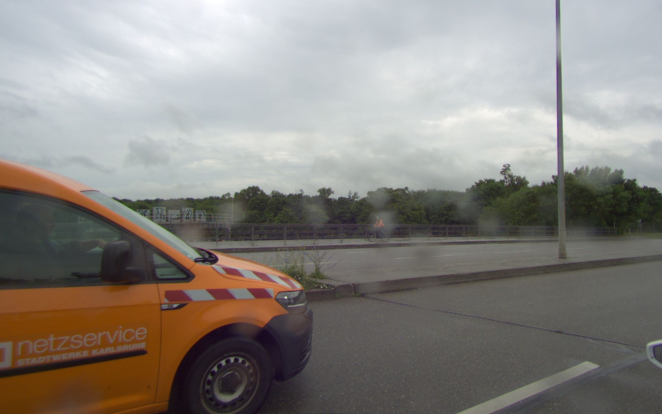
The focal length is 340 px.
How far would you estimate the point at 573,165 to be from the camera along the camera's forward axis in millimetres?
52019

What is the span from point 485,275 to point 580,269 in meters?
3.15

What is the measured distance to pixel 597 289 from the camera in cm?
650

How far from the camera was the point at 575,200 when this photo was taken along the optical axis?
43.3m

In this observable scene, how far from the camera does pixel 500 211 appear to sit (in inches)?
2412

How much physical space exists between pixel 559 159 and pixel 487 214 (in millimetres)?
54918

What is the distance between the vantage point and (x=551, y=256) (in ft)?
32.8

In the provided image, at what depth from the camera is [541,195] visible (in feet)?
146

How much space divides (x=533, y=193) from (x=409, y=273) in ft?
151

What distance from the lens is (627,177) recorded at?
46.8 meters

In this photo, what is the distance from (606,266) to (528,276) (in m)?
3.83

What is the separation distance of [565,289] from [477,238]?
21.1 metres

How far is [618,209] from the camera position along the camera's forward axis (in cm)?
4884

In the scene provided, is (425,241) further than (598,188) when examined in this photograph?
No

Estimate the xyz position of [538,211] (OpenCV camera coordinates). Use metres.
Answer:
(27.03, 0.60, 44.03)

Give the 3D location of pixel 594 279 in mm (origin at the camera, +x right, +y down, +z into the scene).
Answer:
(5964, 1571, 7640)

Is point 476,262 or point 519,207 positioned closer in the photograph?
point 476,262

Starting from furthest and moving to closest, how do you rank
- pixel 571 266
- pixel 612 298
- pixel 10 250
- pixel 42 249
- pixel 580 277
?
1. pixel 571 266
2. pixel 580 277
3. pixel 612 298
4. pixel 42 249
5. pixel 10 250

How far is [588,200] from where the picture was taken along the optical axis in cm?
5020

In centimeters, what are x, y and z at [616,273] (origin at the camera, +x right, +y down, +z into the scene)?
(746, 166, 879)

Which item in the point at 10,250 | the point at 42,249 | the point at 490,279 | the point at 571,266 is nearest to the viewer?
the point at 10,250

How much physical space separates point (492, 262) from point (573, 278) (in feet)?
5.56

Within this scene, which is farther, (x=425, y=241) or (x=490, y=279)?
(x=425, y=241)
